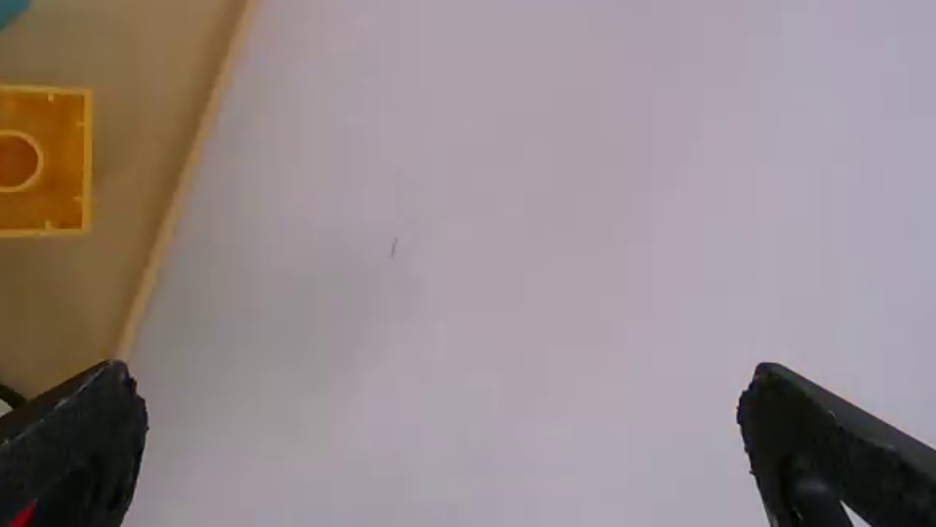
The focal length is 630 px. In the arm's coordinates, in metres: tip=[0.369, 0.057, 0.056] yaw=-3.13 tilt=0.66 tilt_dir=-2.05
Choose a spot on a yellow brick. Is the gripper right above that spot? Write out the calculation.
Yellow brick: at (7, 161)
Going straight down, the gripper lands at: (329, 327)
Gap right in the picture ~ -0.075 m
Gap up in the picture ~ 0.041 m
Picture right, in the arm's axes = (cos(yaw), sin(yaw)) = (cos(-3.13), sin(-3.13)) = (-1.000, -0.012)
Picture up, in the arm's axes = (-sin(yaw), cos(yaw)) = (0.012, -1.000)
Move = gap right * picture right + gap up * picture up = -0.075 * (-1.000, -0.012) + 0.041 * (0.012, -1.000) = (0.075, -0.040) m
Target = tip + move = (0.369, 0.057) + (0.075, -0.040) = (0.444, 0.017) m
Length of the move = sqrt(0.075**2 + (-0.040)**2) = 0.085 m
Lined up (within 0.02 m)? 0.085 >= 0.02, so no
